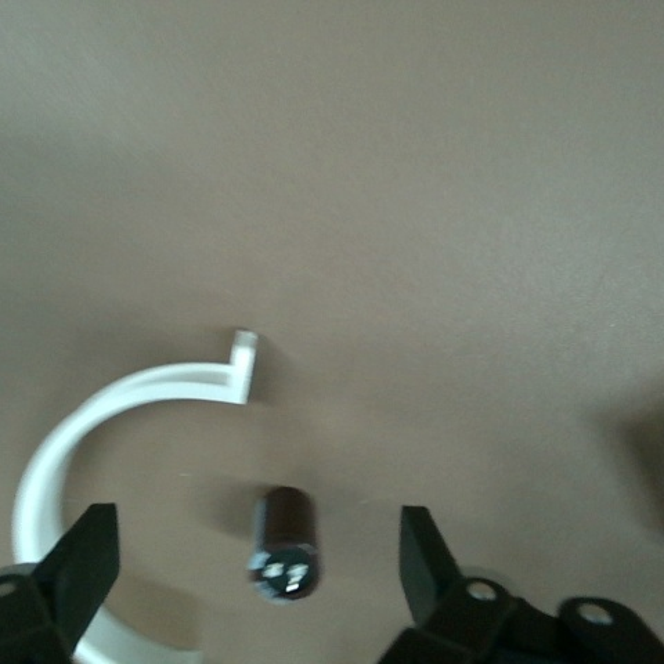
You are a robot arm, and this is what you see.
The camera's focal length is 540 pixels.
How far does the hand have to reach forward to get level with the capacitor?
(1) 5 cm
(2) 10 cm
1
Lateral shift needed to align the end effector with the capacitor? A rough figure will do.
right by 1 cm
